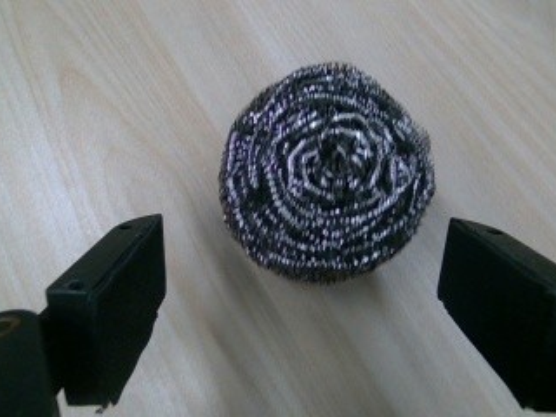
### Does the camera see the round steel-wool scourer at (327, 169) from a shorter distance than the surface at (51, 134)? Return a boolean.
True

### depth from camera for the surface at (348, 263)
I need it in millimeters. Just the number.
97

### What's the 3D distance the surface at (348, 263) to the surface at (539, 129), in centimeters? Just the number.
10

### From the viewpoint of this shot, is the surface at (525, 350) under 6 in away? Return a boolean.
True

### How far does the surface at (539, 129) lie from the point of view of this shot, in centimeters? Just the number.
14

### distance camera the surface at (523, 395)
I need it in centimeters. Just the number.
7

